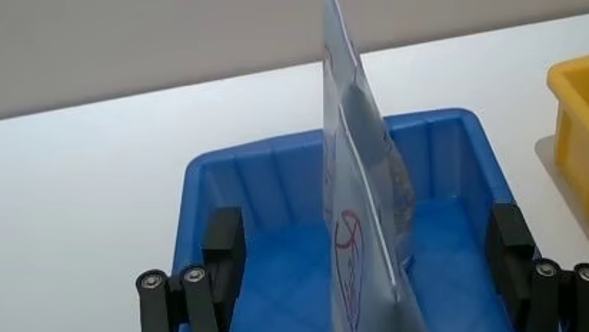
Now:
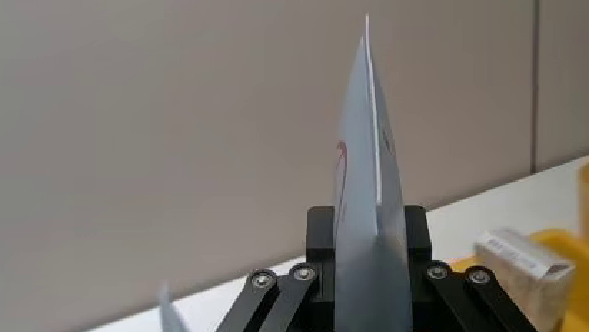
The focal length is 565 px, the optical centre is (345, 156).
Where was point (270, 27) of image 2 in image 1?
out of view
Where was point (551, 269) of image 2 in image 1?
out of view
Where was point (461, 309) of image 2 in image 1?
on the gripper
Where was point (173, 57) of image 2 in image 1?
out of view
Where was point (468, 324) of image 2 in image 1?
on the gripper
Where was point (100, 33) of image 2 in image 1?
out of view
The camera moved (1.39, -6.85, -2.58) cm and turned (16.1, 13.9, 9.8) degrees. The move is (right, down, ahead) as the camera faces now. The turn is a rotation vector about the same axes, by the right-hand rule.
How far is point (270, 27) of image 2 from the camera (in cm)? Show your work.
In image 1: out of view, so can't triangulate
Depth by eye ≈ 44.2 cm
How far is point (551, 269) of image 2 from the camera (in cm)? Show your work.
In image 1: out of view, so can't triangulate
Depth by eye ≈ 33.4 cm
